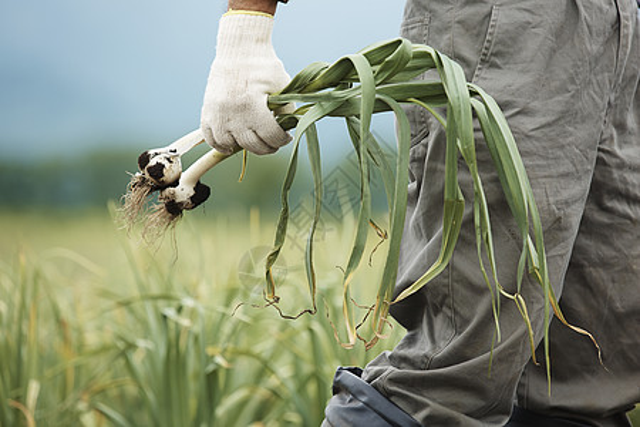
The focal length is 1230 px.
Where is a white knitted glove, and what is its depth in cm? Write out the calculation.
Pixel: (243, 87)
Edges: (242, 147), (246, 13)
Size in the image = √((246 − 242)² + (147 − 13)²) = 134 px
True size ≈ 17.9 cm
Distance = focal length × true size ÷ size in the image = 1230 × 17.9 ÷ 134 = 164.3 cm
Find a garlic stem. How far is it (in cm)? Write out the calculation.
Pixel: (201, 167)
Edges: (178, 185), (235, 151)
Size in the image = √((235 − 178)² + (185 − 151)²) = 66 px
True size ≈ 9.5 cm
Distance = focal length × true size ÷ size in the image = 1230 × 9.5 ÷ 66 = 177.0 cm
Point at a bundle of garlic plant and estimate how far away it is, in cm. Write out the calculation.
Pixel: (359, 107)
Edges: (145, 154), (534, 201)
Size in the image = √((534 − 145)² + (201 − 154)²) = 392 px
True size ≈ 49.5 cm
Distance = focal length × true size ÷ size in the image = 1230 × 49.5 ÷ 392 = 155.3 cm
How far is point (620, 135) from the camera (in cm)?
172.1
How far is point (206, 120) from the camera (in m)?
1.666
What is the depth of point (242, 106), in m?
1.630
